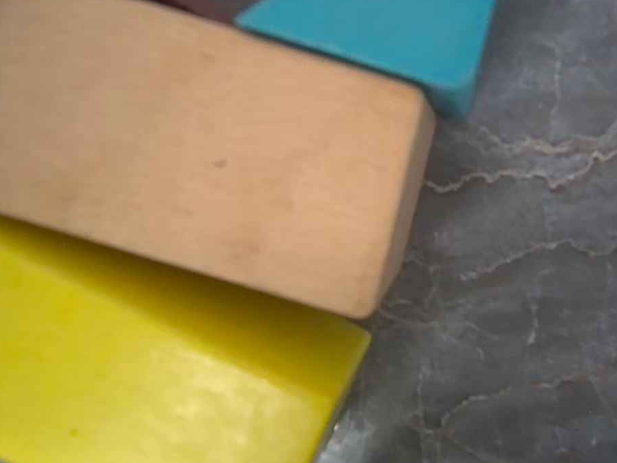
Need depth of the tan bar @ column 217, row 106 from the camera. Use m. 0.068m.
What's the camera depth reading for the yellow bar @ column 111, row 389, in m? 0.073m.
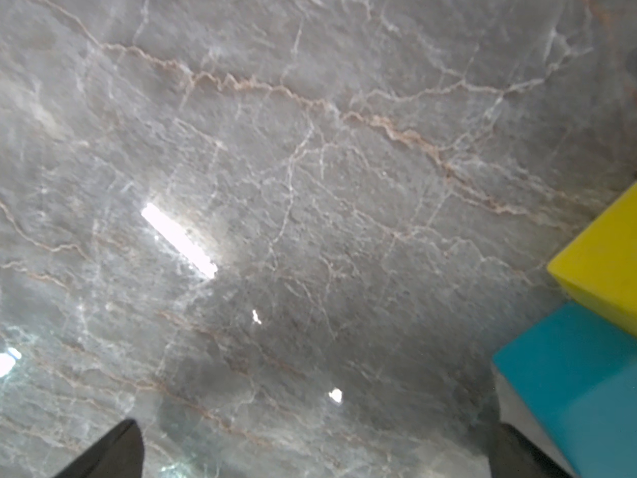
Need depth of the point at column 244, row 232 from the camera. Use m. 0.093m.
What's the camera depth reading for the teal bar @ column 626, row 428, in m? 0.067m.
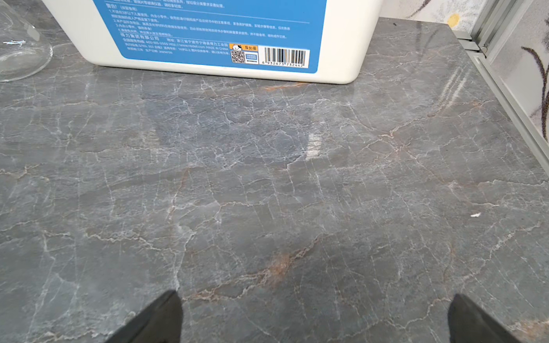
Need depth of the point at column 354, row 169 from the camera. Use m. 0.221m.
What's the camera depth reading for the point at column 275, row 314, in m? 0.164m.
